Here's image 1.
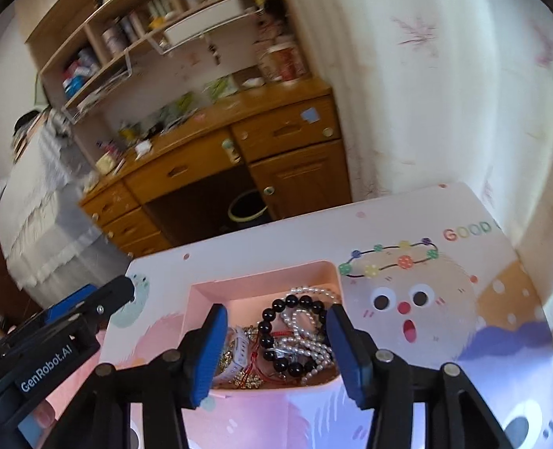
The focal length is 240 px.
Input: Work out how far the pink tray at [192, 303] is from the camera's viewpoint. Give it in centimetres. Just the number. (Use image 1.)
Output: 26.6
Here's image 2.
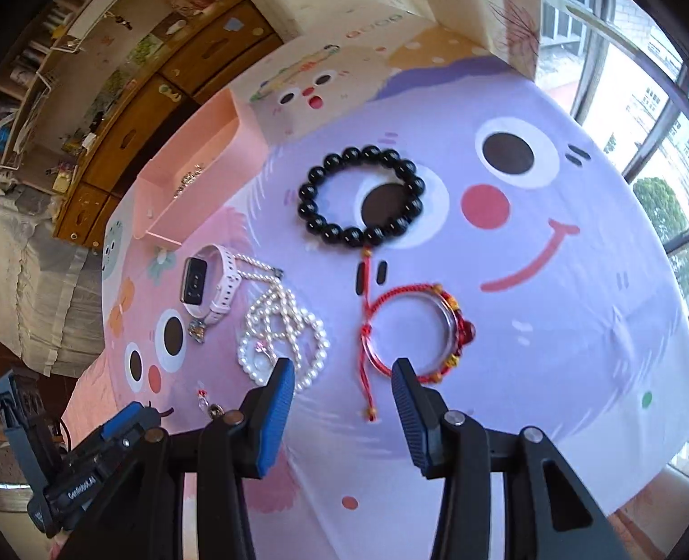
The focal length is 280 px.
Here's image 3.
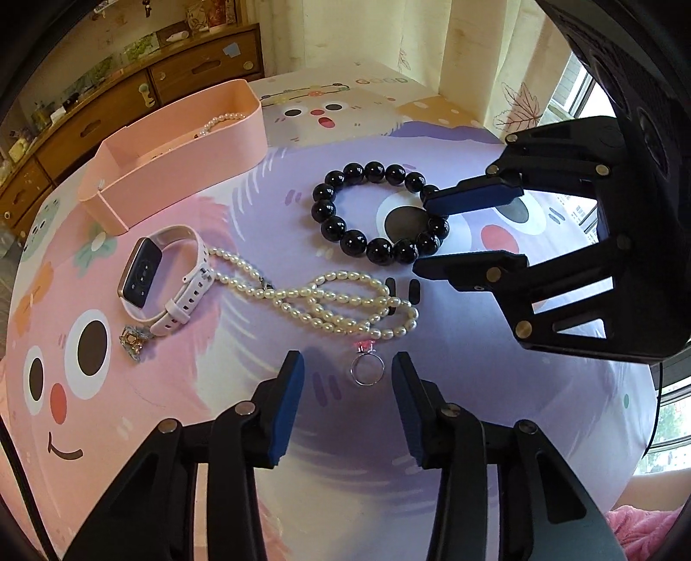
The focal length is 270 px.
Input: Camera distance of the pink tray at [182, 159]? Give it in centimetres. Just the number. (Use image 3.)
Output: 14.8
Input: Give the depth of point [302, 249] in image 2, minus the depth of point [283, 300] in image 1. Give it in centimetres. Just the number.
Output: -5.4
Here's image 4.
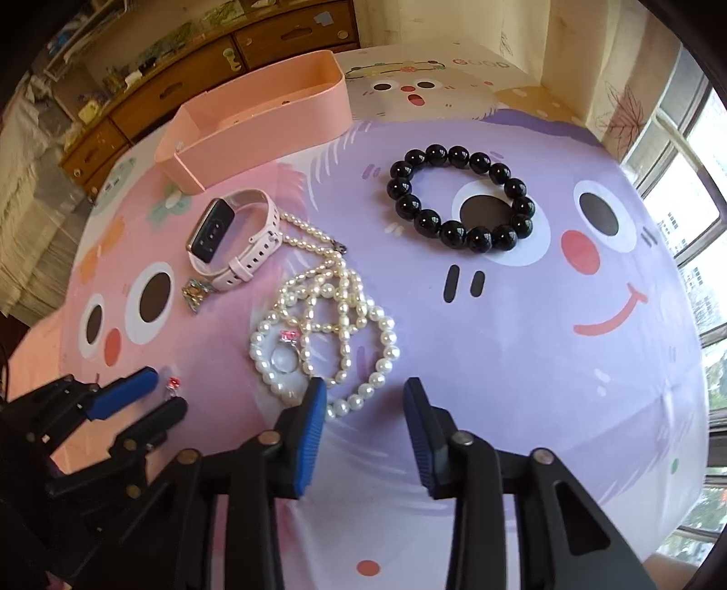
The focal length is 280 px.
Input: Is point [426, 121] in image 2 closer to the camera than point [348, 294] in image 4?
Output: Nope
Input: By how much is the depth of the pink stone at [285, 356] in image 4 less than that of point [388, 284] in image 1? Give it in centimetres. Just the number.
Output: 10.4
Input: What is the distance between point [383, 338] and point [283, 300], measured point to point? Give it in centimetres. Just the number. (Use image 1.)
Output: 11.8
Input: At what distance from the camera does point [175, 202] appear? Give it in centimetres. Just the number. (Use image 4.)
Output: 20.2
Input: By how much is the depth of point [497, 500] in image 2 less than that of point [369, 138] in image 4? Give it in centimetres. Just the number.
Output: 7.1
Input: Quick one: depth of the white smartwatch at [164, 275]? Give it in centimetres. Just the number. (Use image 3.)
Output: 14.8
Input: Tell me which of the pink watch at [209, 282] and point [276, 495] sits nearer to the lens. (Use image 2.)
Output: point [276, 495]
